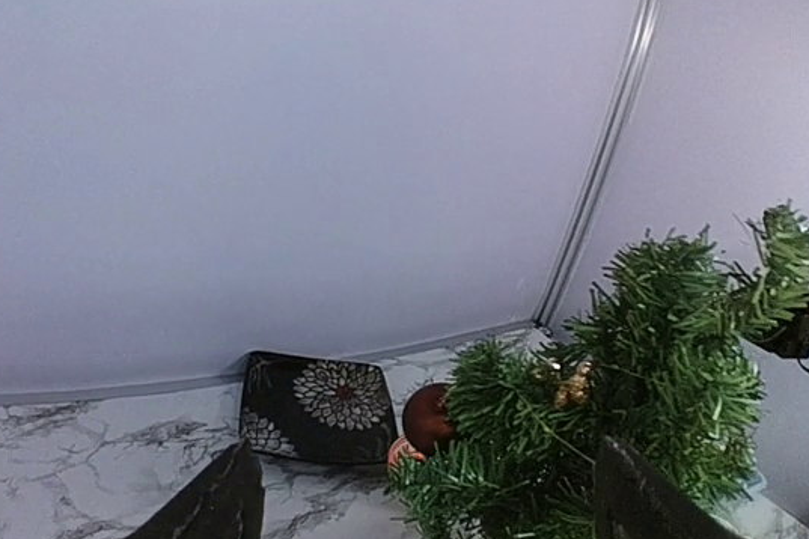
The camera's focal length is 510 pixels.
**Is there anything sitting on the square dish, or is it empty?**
The dish is empty.

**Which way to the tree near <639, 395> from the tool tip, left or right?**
right

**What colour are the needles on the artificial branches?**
Green

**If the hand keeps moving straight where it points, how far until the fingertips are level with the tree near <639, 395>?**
approx. 10 cm

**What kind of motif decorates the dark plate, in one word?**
Floral

